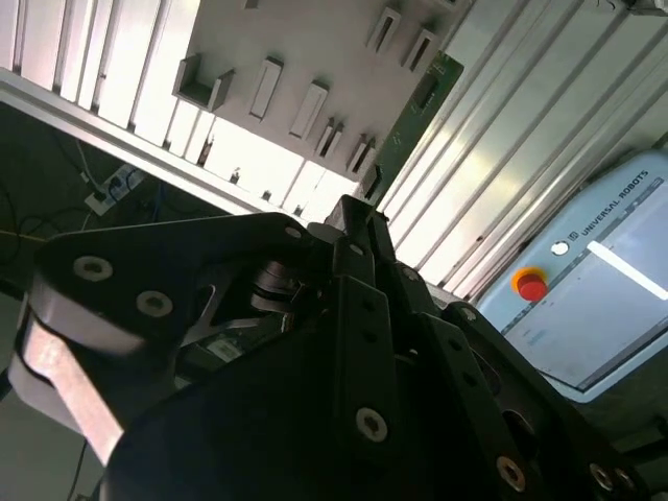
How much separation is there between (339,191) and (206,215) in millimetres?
1044

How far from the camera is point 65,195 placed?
1.395 m

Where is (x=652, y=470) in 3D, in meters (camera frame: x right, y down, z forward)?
(1.515, 1.054, 1.938)

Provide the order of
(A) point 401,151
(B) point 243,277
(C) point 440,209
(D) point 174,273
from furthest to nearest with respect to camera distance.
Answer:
(C) point 440,209 → (A) point 401,151 → (B) point 243,277 → (D) point 174,273

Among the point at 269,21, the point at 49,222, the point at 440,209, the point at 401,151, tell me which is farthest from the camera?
the point at 49,222

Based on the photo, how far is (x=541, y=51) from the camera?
1.212ft

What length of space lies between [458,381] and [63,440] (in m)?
1.818

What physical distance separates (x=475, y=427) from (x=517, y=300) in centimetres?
44.6

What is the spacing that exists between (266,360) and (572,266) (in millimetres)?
462

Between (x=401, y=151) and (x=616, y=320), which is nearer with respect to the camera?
(x=401, y=151)

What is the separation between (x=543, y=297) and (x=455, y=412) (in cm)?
45.5

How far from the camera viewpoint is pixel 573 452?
3.30 inches

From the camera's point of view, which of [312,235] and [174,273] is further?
[312,235]

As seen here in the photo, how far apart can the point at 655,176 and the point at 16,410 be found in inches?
73.45

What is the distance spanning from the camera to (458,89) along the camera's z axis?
0.392 m

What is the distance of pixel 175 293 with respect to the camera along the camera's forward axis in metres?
0.078

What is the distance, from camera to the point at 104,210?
140.1 cm

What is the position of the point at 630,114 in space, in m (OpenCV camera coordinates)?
(0.286, -0.128, 0.392)

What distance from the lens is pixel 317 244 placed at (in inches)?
4.86

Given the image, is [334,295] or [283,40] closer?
[334,295]

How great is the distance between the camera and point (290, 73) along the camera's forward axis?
38.8cm

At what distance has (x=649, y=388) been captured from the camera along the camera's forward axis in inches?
68.21

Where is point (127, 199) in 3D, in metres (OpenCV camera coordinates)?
(-0.684, -0.159, 1.375)
